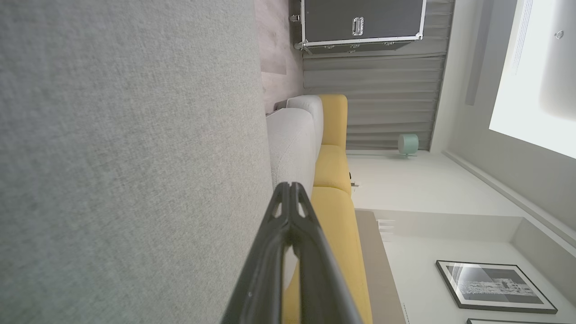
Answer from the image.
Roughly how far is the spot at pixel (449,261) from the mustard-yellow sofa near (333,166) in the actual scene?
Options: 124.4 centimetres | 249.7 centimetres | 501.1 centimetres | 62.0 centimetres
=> 124.4 centimetres
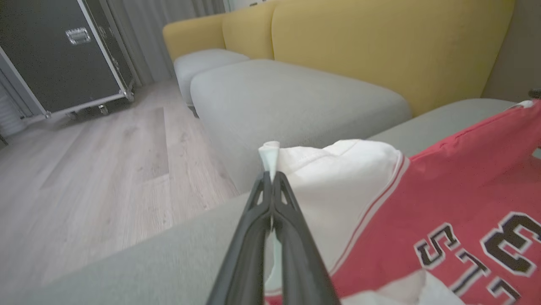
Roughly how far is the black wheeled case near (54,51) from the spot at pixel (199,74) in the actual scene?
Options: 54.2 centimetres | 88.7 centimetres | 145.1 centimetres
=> 145.1 centimetres
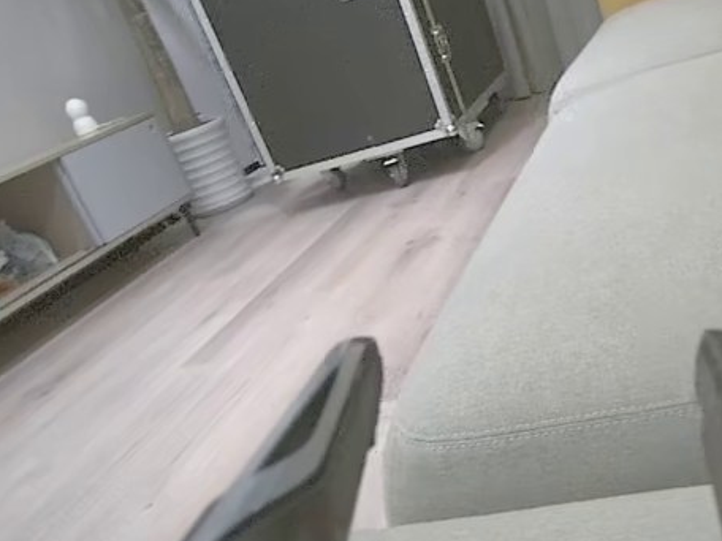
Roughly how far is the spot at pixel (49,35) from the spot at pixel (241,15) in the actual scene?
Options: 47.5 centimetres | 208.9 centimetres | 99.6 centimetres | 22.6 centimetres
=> 99.6 centimetres
